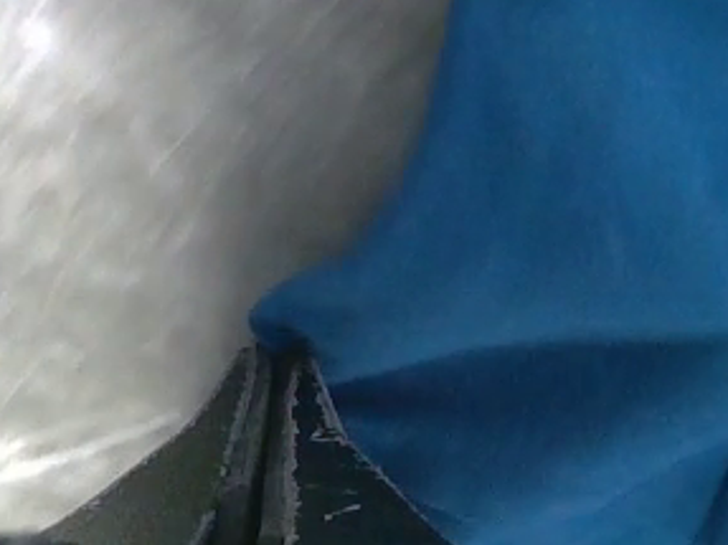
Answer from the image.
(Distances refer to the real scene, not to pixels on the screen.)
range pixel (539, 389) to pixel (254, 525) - 8.2 centimetres
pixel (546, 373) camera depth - 15.6 centimetres
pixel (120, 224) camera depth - 13.4 centimetres
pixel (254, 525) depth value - 8.4 centimetres
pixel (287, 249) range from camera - 14.1 centimetres
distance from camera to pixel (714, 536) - 18.3 centimetres
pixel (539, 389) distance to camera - 15.7 centimetres
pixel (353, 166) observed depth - 13.4 centimetres
